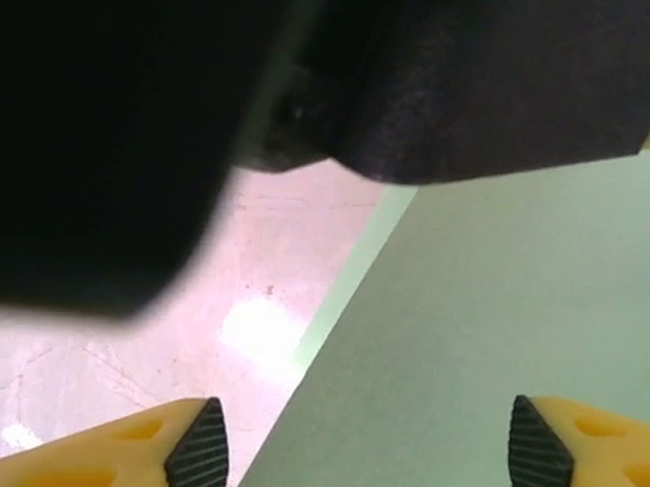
Operator: Find the distance between the spot at pixel (472,216) and the paper @ (570,336).
Robot: About 3.3 cm.
Operator: Is distance camera to the paper @ (570,336) smaller than 7 cm?
Robot: No.
Operator: Any idea how far the spot at pixel (98,442) is from the spot at pixel (590,295)?
Robot: About 9.6 cm.
Operator: distance from camera to the spot at pixel (532,320)?
Robot: About 13.2 cm.
Operator: Say the depth of the spot at pixel (235,339).
Robot: About 16.3 cm.
Operator: How far off is the spot at pixel (530,347) from whoever took this picture?
Robot: About 13.2 cm.
